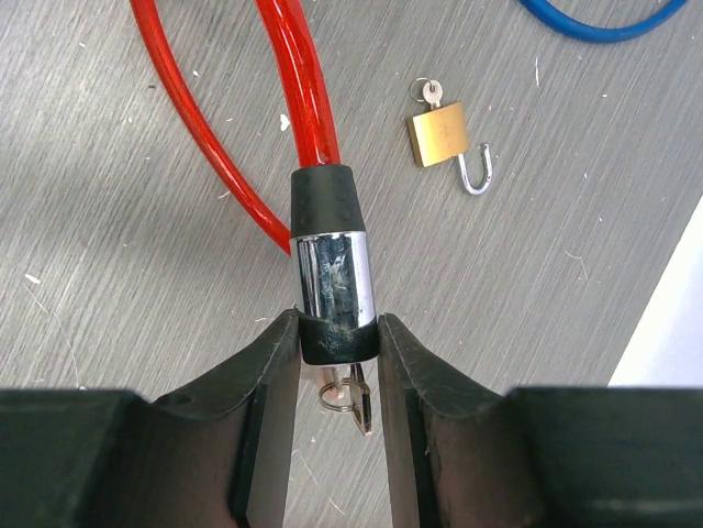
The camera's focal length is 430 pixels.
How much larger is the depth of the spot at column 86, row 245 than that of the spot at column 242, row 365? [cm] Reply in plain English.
The distance from the camera to the spot at column 86, row 245 minus the distance to the spot at column 242, row 365 comes out to 17.0 cm.

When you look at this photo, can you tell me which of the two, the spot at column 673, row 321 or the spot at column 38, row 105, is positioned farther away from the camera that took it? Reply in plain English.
Between the spot at column 673, row 321 and the spot at column 38, row 105, the one lying at greater depth is the spot at column 673, row 321.

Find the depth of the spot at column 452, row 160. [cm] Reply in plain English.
The range from the camera to the spot at column 452, row 160 is 36.4 cm.

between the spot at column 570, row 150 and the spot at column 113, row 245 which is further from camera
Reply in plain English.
When the spot at column 570, row 150 and the spot at column 113, row 245 are compared by camera distance, the farther is the spot at column 570, row 150.

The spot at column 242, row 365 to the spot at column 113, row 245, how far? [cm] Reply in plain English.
Straight-line distance, the spot at column 242, row 365 to the spot at column 113, row 245: 21.8 cm.

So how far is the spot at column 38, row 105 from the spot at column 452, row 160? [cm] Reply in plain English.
A straight line from the spot at column 38, row 105 to the spot at column 452, row 160 would be 29.0 cm long.

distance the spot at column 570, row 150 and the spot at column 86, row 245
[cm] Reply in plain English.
The straight-line distance between the spot at column 570, row 150 and the spot at column 86, row 245 is 42.5 cm.

